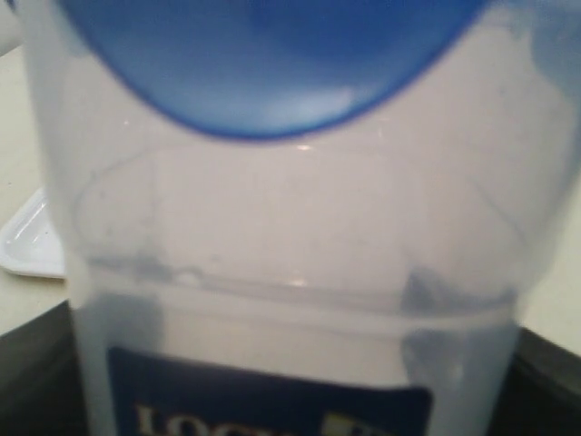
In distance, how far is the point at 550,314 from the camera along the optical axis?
22.2 centimetres

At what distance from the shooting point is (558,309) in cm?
22.5

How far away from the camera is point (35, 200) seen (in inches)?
12.66

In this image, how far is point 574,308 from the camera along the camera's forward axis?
0.22 meters

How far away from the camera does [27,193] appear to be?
33.1 centimetres

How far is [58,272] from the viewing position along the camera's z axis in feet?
0.86

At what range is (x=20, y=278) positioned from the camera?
0.856ft

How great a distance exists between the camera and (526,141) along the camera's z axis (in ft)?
0.91
